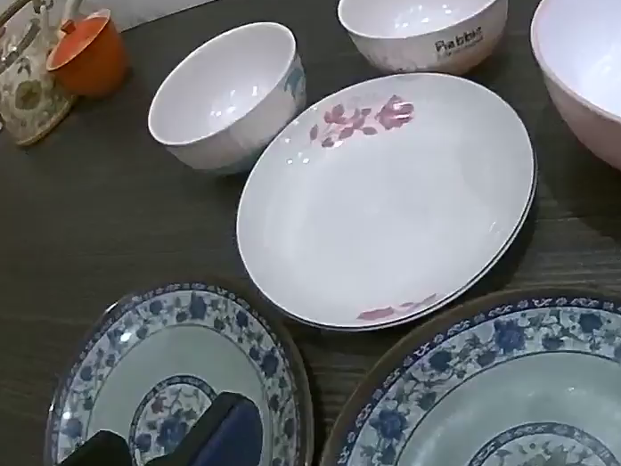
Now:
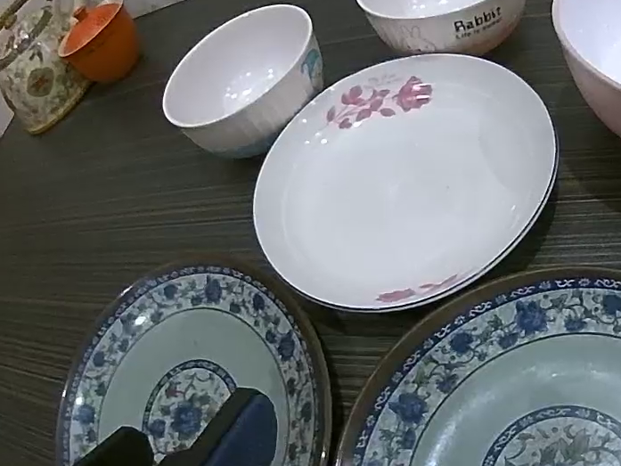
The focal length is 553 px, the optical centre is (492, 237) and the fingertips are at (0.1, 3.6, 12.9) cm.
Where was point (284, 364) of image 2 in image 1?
[267, 381]
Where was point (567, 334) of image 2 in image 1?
[545, 352]
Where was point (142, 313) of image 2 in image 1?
[128, 328]
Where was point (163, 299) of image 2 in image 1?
[149, 315]
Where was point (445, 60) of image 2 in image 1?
[426, 79]
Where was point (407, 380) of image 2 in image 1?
[388, 397]
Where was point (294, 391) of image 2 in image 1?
[277, 408]
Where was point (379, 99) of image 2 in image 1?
[362, 118]
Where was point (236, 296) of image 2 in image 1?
[220, 313]
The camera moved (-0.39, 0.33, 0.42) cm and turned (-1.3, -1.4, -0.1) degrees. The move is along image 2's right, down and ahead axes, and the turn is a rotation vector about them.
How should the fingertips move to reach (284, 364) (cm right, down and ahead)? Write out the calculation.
In image 1: (267, 381)
Lens distortion: too large to triangulate
Depth by eye ≈ 25.1 cm
Right of the camera ≈ -10.1 cm
Down from the camera ≈ 6.2 cm
Offset = (right, down, depth) - fingertips = (-10.1, 6.2, 25.1) - (0.1, 3.6, 12.9) = (-10.2, 2.6, 12.2) cm
Between the fingers? no
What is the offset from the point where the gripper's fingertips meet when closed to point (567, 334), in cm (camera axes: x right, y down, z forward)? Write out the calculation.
In image 1: (545, 352)
Lens distortion: small
Without the rotation = (545, 352) rotated by (1.3, 1.4, 0.1) degrees = (558, 339)
Disparity in x = 558 - 567 = -9 px, too small to triangulate
Depth by eye ≈ 23.6 cm
Right of the camera = (x - centre x) × depth / focal length = (567 - 492) × 23.6 / 553 = 3.2 cm
Down from the camera = (y - centre y) × depth / focal length = (334 - 237) × 23.6 / 553 = 4.1 cm
Offset = (right, down, depth) - fingertips = (3.2, 4.1, 23.6) - (0.1, 3.6, 12.9) = (3.1, 0.5, 10.7) cm
Between the fingers? no
